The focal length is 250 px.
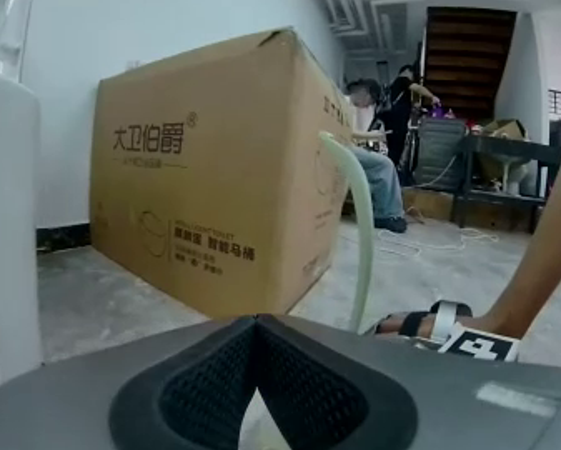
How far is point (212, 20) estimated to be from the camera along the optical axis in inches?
44.08

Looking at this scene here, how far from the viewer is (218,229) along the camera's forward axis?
20.88 inches

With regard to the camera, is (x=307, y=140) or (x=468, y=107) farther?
(x=468, y=107)

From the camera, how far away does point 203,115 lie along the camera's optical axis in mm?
499

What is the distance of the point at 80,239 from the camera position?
2.686ft

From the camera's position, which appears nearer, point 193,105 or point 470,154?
point 193,105

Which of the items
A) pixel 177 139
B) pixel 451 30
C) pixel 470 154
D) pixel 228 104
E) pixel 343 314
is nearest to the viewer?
pixel 228 104

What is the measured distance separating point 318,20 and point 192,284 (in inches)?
131.64

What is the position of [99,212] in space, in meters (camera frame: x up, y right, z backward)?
(0.030, -0.656, -0.781)

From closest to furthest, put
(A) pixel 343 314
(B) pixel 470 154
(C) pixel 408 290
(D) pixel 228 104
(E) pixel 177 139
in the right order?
(D) pixel 228 104 → (E) pixel 177 139 → (A) pixel 343 314 → (C) pixel 408 290 → (B) pixel 470 154

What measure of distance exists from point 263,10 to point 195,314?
208.5 cm

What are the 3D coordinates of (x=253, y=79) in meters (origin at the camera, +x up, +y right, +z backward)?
(0.284, -0.049, -0.438)

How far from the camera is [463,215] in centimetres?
212.5

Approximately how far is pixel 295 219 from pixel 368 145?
1508mm

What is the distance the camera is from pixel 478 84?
9.988 feet

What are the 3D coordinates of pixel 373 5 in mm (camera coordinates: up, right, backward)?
(2745, 1274, -2433)

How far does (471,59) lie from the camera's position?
9.010 ft

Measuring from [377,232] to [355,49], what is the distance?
379.1cm

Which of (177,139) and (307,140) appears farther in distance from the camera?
(177,139)

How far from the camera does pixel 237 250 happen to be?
52.1 centimetres

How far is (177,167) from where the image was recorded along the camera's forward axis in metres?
0.555

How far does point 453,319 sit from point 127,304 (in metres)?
0.665

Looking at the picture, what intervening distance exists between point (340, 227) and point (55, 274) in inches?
62.35
